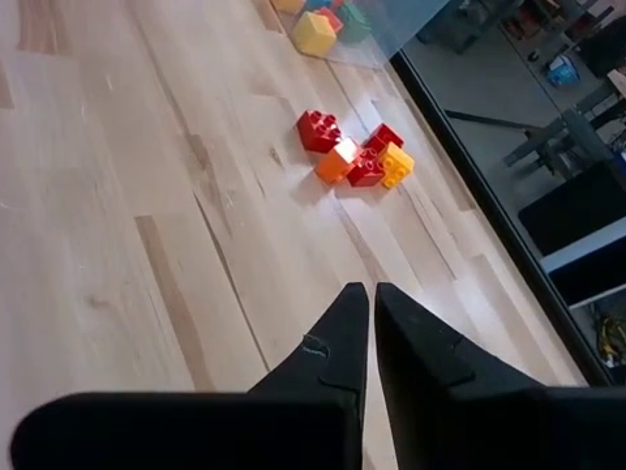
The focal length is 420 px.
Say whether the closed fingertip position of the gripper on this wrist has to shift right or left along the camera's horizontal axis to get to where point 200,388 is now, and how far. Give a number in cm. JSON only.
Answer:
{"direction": "left", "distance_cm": 7.8}

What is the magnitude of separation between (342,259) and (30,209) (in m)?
0.207

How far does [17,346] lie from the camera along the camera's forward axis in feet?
0.657

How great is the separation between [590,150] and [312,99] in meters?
2.739

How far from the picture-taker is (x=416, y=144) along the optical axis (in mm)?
509

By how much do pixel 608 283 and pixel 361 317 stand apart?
1251mm

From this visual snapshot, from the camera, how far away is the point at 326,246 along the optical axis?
13.34 inches

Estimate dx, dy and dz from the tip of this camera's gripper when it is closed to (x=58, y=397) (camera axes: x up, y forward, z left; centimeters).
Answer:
(-5.6, 9.2, 13.3)

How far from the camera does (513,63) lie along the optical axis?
4134mm

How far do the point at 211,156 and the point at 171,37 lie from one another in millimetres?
125

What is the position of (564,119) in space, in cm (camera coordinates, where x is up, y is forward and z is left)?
(75.9, 267.0, -165.0)

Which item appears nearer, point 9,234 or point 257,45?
point 9,234

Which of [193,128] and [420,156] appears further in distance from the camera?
[420,156]

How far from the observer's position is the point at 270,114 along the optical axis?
38.4 cm

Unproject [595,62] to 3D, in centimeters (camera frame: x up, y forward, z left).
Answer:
(170.3, 396.7, -278.2)

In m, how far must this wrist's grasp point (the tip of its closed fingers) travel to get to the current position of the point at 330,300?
0.207

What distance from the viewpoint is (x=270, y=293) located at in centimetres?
28.8

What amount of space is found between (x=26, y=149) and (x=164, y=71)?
13.0 centimetres

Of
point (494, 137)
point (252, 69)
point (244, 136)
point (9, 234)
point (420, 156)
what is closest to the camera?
point (9, 234)

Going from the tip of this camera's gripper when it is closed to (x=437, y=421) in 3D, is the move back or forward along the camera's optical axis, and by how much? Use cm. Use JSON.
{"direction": "back", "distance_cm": 4.7}

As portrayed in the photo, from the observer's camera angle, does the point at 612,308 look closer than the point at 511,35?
Yes

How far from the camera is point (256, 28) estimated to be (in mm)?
445

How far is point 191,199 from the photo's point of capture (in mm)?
292

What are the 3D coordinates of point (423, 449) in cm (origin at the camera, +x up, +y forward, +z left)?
(-3.5, 6.8, -1.8)

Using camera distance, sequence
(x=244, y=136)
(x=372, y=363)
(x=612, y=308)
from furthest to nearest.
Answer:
(x=612, y=308) > (x=244, y=136) > (x=372, y=363)

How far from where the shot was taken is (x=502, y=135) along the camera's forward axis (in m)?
3.152

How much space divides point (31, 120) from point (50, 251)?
0.087 metres
